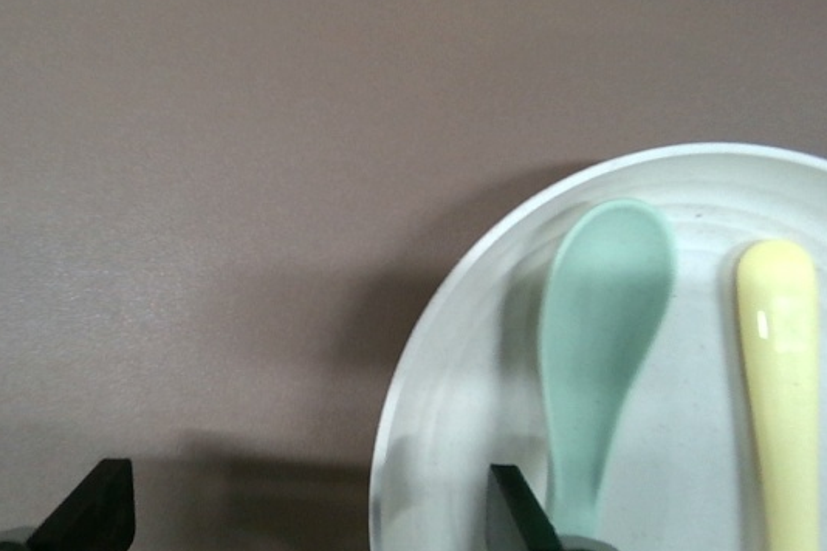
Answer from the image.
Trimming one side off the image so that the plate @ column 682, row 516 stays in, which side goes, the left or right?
Left.

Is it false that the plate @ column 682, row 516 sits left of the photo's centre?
Yes.

